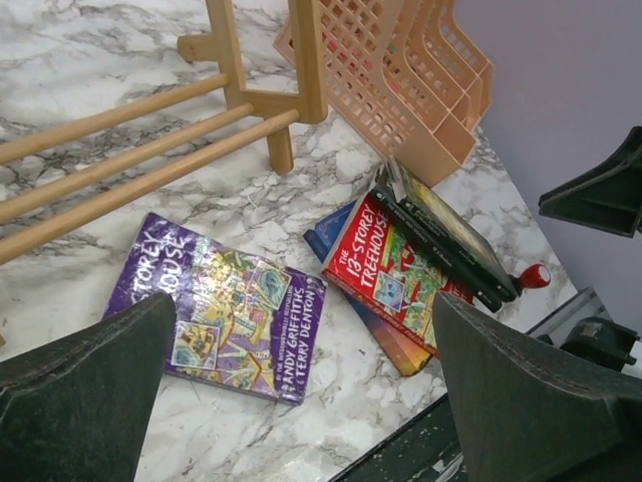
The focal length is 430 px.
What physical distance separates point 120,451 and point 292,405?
34.3 centimetres

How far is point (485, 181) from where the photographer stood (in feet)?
2.613

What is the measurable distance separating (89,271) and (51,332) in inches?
2.38

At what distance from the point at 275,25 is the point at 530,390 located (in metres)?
0.705

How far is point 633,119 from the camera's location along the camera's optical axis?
27.41 inches

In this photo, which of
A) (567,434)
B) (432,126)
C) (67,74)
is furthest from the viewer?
(432,126)

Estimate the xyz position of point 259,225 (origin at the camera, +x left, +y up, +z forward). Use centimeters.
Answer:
(7.1, 1.8, 50.2)

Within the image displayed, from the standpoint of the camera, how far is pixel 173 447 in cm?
36.2

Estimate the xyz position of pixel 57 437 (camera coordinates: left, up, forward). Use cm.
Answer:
(5.1, -3.8, 8.2)

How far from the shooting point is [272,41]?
656mm

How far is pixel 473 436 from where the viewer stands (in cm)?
11.0

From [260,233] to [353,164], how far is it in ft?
0.668

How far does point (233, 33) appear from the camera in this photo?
0.487m

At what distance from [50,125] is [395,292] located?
1.316ft

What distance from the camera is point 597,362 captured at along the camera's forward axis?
1.666ft

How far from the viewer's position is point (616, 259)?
0.768m

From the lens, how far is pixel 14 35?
0.446 metres

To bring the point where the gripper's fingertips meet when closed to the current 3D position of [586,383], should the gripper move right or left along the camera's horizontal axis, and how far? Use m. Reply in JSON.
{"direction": "right", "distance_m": 0.051}

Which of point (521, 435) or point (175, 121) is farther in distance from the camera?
point (175, 121)

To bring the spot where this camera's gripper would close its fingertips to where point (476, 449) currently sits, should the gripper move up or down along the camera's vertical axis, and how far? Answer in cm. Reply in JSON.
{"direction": "down", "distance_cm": 3.2}

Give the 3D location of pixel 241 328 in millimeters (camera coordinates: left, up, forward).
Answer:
(76, -83, 412)

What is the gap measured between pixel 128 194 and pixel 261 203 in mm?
195

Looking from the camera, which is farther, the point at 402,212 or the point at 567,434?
the point at 402,212

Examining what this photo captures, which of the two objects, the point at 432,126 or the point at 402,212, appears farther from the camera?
the point at 432,126

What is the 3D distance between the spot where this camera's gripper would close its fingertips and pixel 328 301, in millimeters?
361

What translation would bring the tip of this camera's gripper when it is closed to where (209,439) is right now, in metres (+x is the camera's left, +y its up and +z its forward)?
(0.092, -0.154, 0.231)

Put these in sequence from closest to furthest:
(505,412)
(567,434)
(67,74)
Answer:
(567,434)
(505,412)
(67,74)
